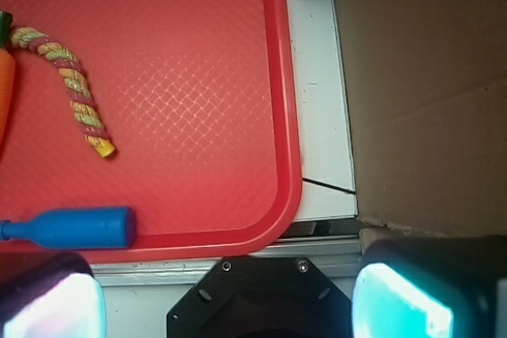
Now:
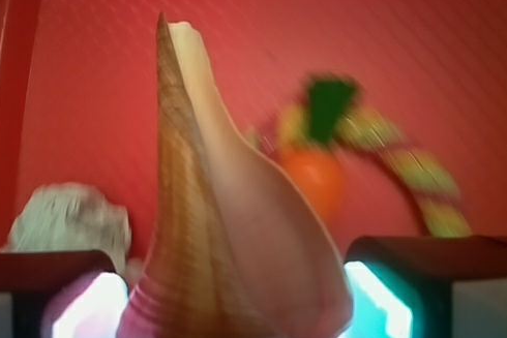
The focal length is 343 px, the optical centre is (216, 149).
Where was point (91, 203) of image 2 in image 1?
out of view
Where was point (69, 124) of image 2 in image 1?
out of view
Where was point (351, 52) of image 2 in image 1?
[9, 4]
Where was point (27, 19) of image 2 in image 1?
out of view
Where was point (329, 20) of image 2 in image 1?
out of view
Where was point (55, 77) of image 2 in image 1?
out of view
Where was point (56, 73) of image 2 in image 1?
out of view
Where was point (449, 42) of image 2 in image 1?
out of view
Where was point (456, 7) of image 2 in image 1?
out of view
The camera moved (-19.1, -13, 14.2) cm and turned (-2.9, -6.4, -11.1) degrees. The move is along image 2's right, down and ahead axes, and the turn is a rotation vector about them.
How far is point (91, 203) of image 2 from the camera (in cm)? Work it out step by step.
In image 1: out of view, so can't triangulate
Estimated depth ≈ 16.1 cm
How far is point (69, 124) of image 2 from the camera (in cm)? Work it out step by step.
In image 1: out of view, so can't triangulate
Estimated depth ≈ 18.0 cm
